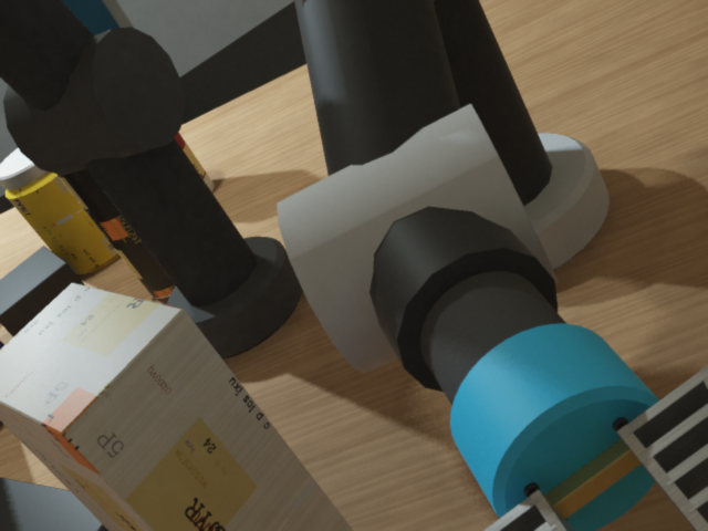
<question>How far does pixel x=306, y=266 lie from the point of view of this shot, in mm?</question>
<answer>386</answer>
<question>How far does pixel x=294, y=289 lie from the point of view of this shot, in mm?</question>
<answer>635</answer>
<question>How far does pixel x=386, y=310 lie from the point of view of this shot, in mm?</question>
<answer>366</answer>
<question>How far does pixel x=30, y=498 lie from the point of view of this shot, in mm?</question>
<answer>532</answer>
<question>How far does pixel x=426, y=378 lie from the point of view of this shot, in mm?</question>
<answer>370</answer>
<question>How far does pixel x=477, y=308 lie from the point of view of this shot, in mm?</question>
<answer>332</answer>
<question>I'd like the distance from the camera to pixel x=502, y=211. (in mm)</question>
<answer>371</answer>
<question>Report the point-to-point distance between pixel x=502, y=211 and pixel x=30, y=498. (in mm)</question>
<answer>331</answer>
